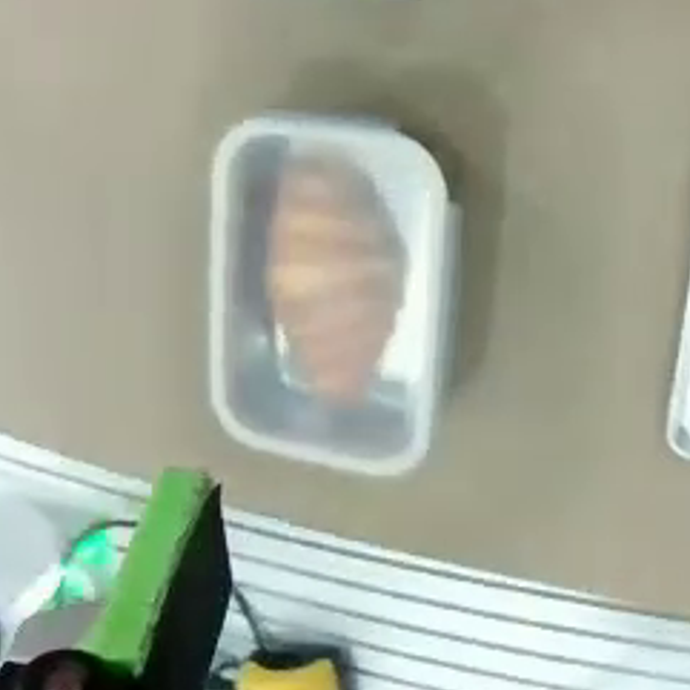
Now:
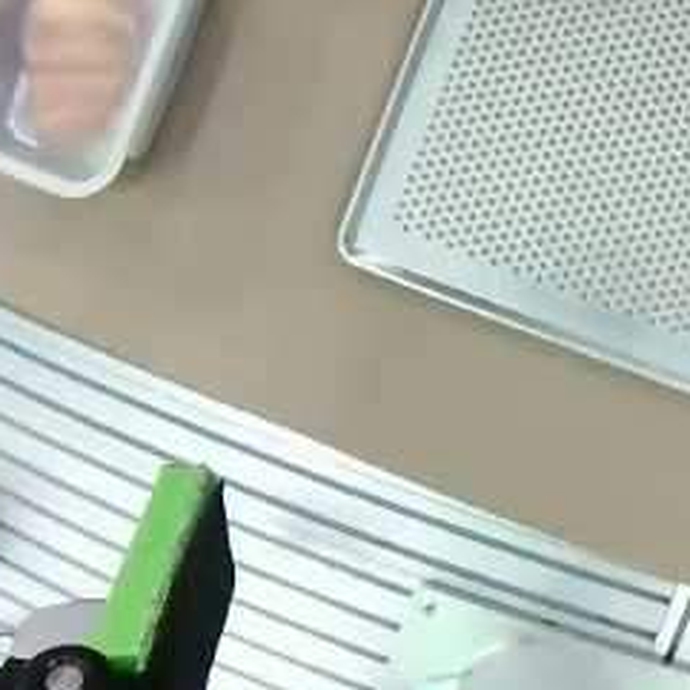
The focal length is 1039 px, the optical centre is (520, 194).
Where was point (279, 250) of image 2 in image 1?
[606, 451]
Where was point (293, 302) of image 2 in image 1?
[633, 496]
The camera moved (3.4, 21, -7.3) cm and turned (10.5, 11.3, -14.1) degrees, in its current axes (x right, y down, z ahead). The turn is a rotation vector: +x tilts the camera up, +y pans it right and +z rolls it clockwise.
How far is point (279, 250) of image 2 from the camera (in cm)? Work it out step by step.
Same point in image 1: (606, 451)
Lens distortion: small
Without the rotation = (606, 451) rotated by (-10.5, -11.3, 14.1) degrees = (305, 656)
Parallax in y = 656 - 250 = 406 px
Pixels from centre = 656 - 194 = 462 px
Depth = (focal length * move down - pixels from centre * move ahead) / parallax = (1039 * 21 - 462 * (-7.3)) / 406 = (21819 - (-3372.6)) / 406 = 25191.6 / 406 = 62.0 cm
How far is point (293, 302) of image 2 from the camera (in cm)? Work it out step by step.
Same point in image 1: (633, 496)
Lens distortion: too large to triangulate
Depth by eye ≈ 61.0 cm
